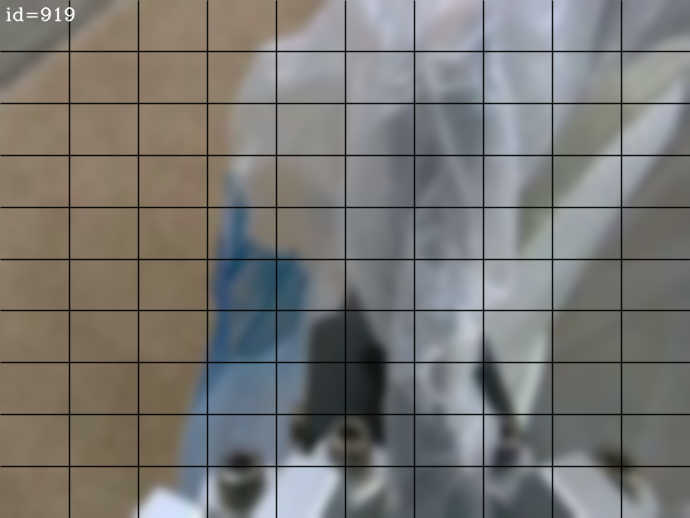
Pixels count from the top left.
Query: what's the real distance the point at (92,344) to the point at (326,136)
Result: Just about 0.349 m.
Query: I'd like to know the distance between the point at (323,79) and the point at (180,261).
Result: approx 0.363 m
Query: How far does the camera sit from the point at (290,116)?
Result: Around 0.146 m.
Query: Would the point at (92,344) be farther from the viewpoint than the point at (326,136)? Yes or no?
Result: yes
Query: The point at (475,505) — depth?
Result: 0.092 m from the camera.
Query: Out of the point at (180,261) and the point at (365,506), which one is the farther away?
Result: The point at (180,261) lies farther out.
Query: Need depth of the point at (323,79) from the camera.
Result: Roughly 0.134 m.
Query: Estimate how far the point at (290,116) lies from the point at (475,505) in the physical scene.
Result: About 0.088 m apart.
